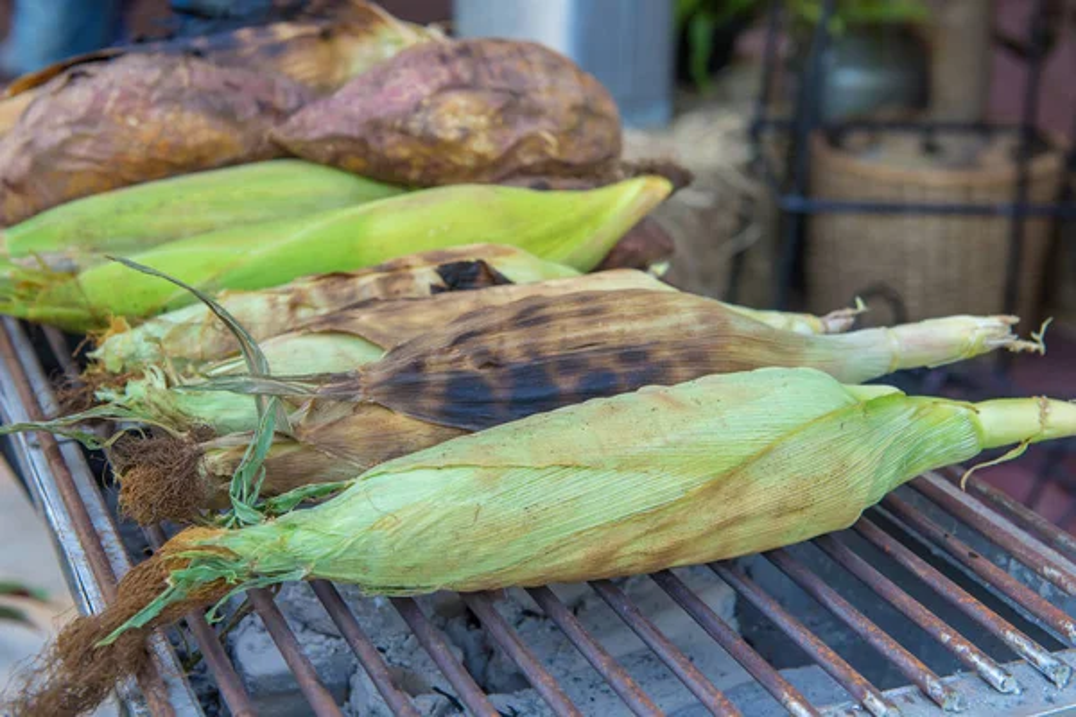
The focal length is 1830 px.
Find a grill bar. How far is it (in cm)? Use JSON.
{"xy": [969, 604], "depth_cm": 57.7}
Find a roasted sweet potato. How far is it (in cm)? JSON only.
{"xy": [463, 119], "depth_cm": 75.0}
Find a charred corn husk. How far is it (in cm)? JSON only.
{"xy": [492, 382], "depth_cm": 59.6}
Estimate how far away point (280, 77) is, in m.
0.788
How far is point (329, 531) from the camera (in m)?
0.542
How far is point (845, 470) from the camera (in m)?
0.584
